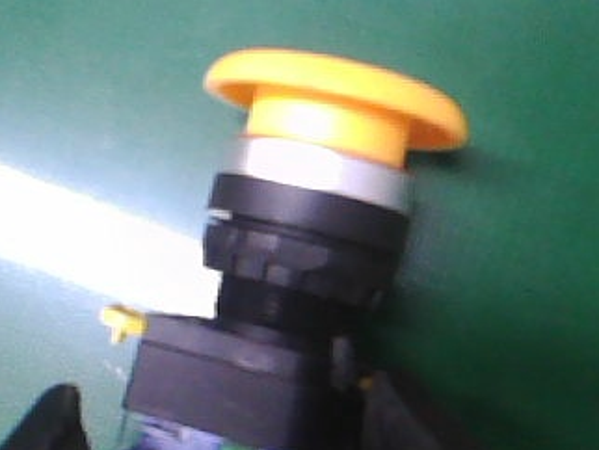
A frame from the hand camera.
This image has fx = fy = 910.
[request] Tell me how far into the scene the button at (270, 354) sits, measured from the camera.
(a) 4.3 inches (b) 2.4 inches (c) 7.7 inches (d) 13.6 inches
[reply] (a) 4.3 inches
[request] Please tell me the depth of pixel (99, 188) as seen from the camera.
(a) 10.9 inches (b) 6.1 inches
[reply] (b) 6.1 inches
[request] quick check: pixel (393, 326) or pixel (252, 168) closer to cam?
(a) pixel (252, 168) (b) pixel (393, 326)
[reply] (a) pixel (252, 168)
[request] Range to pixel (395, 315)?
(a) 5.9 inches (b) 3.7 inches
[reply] (a) 5.9 inches
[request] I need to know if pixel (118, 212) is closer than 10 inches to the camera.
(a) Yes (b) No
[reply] (a) Yes
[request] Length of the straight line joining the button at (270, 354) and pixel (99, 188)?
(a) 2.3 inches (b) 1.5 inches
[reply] (a) 2.3 inches
